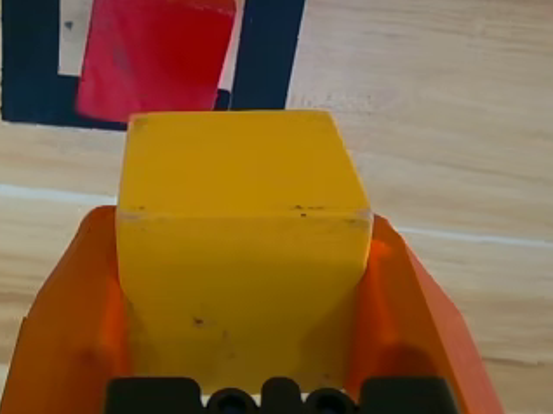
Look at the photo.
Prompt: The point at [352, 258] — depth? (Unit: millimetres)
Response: 117 millimetres.

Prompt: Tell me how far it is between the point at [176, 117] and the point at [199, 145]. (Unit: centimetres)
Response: 1.1 centimetres.

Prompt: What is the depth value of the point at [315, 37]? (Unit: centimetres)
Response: 23.5 centimetres.

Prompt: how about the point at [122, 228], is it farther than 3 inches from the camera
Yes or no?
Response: Yes.

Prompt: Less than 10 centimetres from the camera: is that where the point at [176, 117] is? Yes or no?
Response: No.

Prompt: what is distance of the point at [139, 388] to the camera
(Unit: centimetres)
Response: 8.0 centimetres.

